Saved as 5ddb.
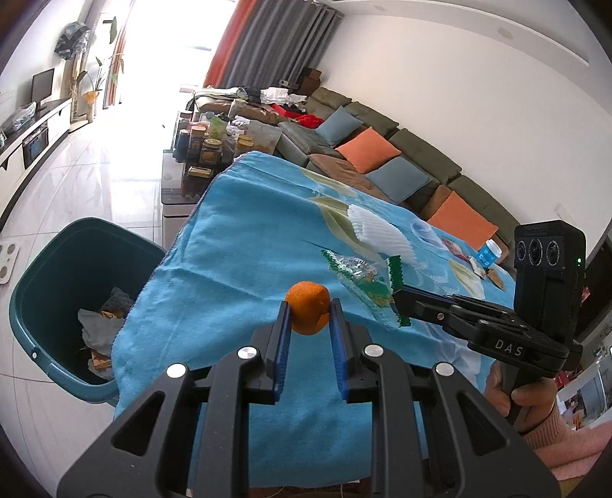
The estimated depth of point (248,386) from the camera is 6.3 cm.
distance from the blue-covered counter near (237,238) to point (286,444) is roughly 17.7 cm
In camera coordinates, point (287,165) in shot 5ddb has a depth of 39.6 cm.
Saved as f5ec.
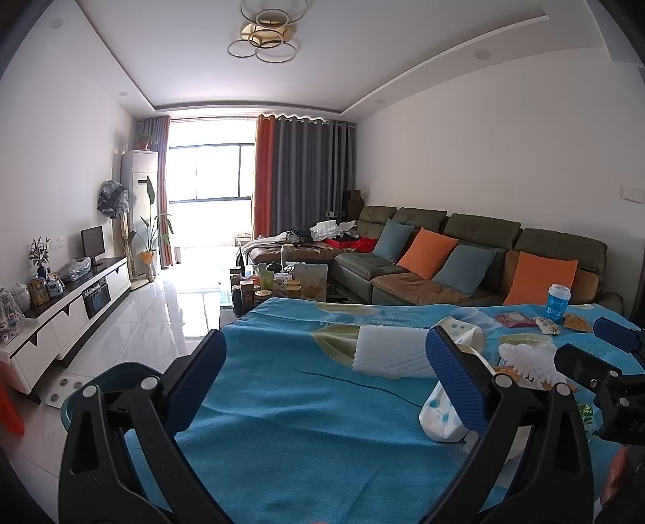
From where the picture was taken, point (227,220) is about 365.8 cm away.
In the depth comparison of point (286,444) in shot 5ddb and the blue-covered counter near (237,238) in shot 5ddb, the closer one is point (286,444) in shot 5ddb.
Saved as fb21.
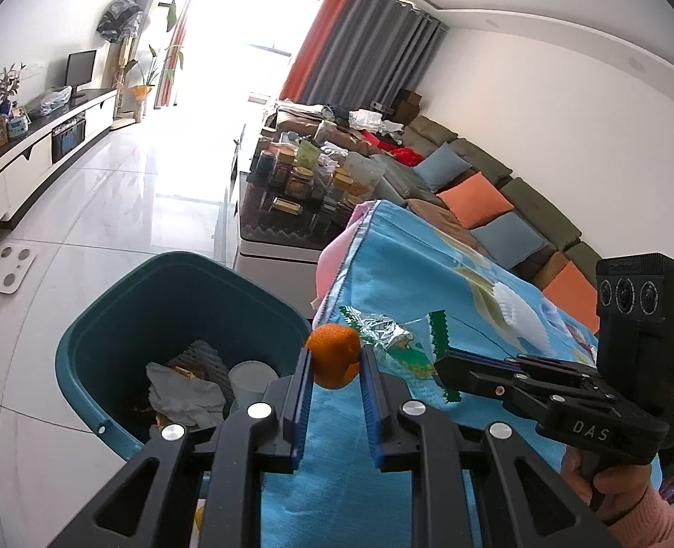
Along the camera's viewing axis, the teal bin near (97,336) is 16.6 cm out.
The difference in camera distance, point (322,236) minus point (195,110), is -175.5 cm.
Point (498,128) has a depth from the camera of 196.1 cm.
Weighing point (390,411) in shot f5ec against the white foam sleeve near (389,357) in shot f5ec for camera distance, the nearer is point (390,411) in shot f5ec.
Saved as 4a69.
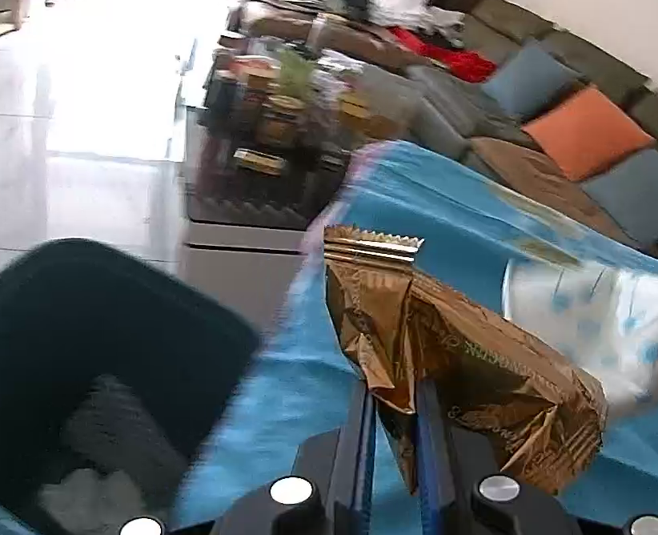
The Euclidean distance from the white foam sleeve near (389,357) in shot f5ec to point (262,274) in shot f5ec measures 105.9 cm.
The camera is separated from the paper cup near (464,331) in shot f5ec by 29.0 cm.
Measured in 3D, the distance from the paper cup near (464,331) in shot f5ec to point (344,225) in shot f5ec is 281.1 cm.
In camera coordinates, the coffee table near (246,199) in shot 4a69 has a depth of 92.9 cm.
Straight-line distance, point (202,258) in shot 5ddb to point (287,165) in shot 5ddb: 26.6 cm.
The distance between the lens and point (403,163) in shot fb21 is 225.7 cm.
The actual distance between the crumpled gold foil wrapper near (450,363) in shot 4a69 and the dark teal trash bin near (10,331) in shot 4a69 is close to 24.7 cm.
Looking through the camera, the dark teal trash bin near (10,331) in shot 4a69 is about 23.9 cm away.
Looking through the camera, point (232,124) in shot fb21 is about 268.7 cm away.
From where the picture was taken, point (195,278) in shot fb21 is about 26.4 cm away.
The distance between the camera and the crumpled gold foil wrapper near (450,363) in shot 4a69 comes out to 11.9 cm.
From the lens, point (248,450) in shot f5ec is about 14.7 cm away.
